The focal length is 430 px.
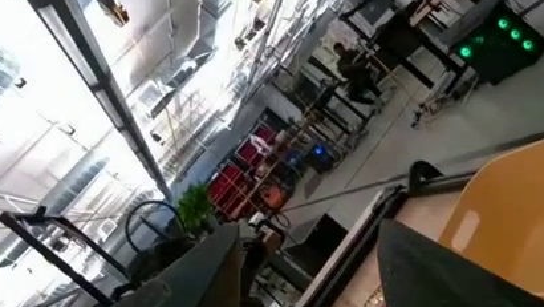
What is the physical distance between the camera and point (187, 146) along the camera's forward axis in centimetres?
482.3

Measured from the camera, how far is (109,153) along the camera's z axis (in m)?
4.758

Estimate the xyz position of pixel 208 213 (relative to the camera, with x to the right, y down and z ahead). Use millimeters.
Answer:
(-358, 341, 2434)

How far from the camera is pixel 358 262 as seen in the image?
764mm

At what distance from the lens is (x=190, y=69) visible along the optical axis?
4.741 metres

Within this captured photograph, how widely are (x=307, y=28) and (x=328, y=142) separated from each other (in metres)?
1.295

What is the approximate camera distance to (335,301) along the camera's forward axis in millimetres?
734

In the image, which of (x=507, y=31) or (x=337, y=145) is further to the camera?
(x=337, y=145)

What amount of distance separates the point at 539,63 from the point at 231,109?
2990 mm

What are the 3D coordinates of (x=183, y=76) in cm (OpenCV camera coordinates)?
(-97.1, -84.6, 475.0)

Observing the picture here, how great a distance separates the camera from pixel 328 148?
4855 millimetres

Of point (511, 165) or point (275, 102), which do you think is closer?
point (511, 165)

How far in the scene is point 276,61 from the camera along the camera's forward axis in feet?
15.930

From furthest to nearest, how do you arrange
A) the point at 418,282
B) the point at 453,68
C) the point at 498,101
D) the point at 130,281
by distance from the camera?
the point at 453,68
the point at 498,101
the point at 130,281
the point at 418,282

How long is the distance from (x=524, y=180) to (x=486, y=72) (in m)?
3.319

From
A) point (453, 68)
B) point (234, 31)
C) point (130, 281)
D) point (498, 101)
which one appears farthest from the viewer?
point (234, 31)

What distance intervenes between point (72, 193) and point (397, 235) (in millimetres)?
5092

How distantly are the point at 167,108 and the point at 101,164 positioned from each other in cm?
96.1

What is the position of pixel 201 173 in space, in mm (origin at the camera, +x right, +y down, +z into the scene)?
(-803, 227, 4858)

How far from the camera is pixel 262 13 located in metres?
4.747

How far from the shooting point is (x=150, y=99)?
4750mm

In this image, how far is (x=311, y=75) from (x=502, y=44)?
7.060 ft
